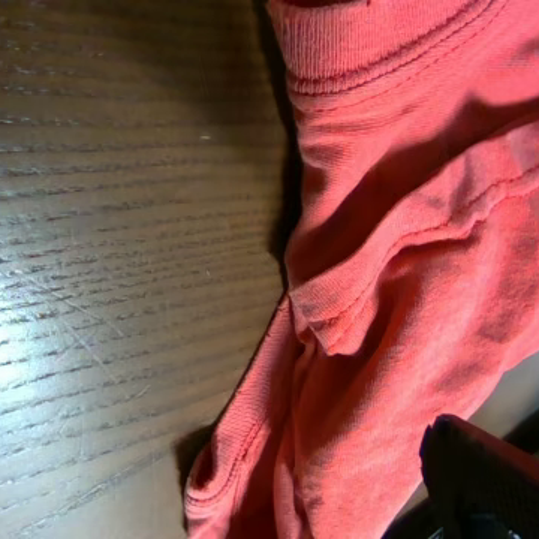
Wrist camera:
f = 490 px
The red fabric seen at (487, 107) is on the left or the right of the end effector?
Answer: right
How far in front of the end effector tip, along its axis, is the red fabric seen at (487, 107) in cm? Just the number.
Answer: 7.0
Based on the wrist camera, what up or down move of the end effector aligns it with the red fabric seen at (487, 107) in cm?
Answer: 5.4 up
